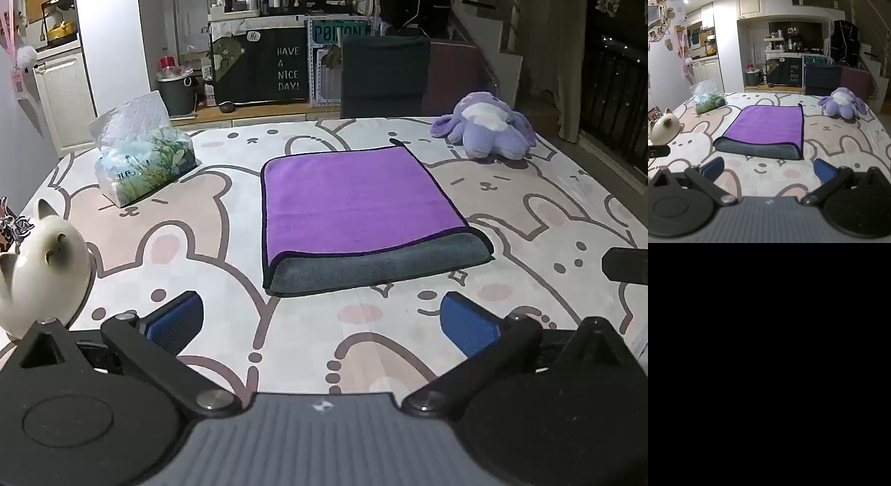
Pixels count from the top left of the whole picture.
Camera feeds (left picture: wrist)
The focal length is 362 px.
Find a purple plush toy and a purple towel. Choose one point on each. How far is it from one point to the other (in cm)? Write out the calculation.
Purple plush toy: at (487, 131), depth ≈ 66.1 cm
Purple towel: at (352, 206), depth ≈ 54.9 cm
Offset in the image plane ≈ 32.5 cm
Depth offset = 66.1 - 54.9 = 11.2 cm
Total distance = √(offset in the image plane² + depth offset²) = √(32.5² + 11.2²) = 34.4 cm
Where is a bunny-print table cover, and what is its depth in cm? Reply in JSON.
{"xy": [207, 206], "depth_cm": 55.8}
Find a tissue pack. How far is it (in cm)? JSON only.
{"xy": [149, 160], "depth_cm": 55.8}
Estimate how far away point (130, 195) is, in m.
0.549
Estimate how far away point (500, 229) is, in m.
0.507
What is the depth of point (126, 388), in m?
0.058
